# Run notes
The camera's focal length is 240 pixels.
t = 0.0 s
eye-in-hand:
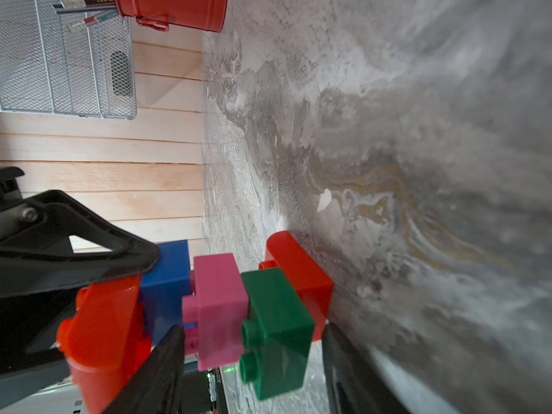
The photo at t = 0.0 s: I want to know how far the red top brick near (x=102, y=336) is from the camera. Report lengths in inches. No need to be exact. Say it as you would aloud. three inches
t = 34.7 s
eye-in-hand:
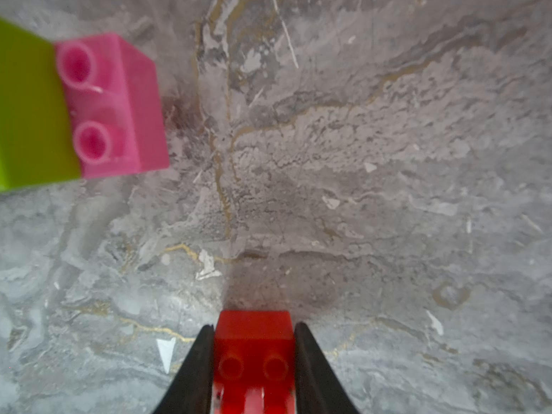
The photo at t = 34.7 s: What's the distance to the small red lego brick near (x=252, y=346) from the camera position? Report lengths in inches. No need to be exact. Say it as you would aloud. three inches
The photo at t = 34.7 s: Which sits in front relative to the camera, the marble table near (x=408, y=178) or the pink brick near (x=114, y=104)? the pink brick
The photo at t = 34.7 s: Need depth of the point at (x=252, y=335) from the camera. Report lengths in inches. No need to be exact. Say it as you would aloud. three inches
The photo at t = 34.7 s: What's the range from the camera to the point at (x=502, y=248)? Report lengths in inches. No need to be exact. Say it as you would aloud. four inches
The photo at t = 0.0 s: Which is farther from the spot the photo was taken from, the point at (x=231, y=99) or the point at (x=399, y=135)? the point at (x=231, y=99)
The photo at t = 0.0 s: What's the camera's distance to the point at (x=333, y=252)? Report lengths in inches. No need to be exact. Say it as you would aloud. four inches
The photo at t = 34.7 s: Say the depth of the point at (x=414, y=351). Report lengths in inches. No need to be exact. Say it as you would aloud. five inches
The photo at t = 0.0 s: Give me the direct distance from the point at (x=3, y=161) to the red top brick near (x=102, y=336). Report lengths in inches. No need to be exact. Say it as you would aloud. twenty-four inches
